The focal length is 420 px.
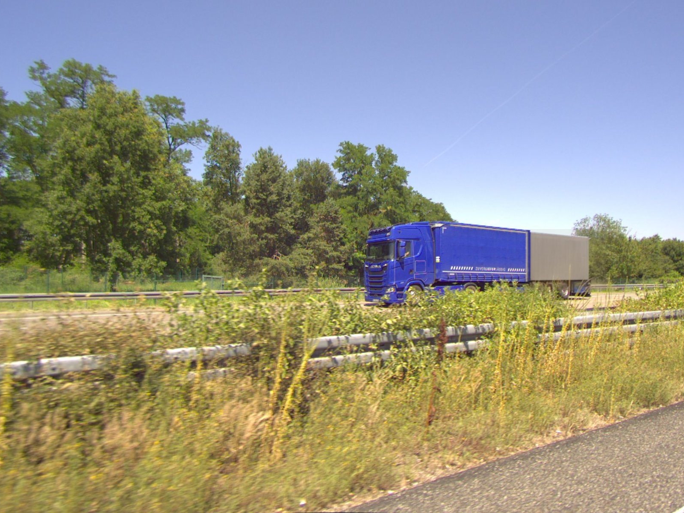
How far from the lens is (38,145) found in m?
38.2

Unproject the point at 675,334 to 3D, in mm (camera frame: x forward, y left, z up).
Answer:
(6303, -4971, -1120)

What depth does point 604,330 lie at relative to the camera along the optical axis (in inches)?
248

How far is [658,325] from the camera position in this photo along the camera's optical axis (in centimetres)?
690

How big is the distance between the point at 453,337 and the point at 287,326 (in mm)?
2235

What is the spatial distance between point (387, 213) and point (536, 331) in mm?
67119

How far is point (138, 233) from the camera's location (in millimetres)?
28260

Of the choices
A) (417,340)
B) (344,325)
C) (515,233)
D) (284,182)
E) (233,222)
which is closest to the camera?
(344,325)

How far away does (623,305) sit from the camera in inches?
290

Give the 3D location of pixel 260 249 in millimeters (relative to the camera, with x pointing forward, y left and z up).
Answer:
(42363, 8217, 678)

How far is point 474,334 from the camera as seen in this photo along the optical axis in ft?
17.1

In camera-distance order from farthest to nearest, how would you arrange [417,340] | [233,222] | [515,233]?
[233,222]
[515,233]
[417,340]

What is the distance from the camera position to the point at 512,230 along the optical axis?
23865 millimetres

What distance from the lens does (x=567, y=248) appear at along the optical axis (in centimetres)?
2661

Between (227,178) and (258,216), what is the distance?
95.6 ft

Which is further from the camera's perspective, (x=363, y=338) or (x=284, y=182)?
(x=284, y=182)

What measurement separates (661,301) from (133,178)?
29.0 m

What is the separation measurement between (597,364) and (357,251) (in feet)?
207

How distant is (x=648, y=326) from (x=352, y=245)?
61564 mm

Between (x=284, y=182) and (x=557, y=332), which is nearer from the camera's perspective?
(x=557, y=332)

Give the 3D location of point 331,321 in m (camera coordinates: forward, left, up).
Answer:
(4.03, 0.10, -0.60)

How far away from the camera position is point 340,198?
74.9 metres

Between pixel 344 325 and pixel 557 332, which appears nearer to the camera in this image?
pixel 344 325
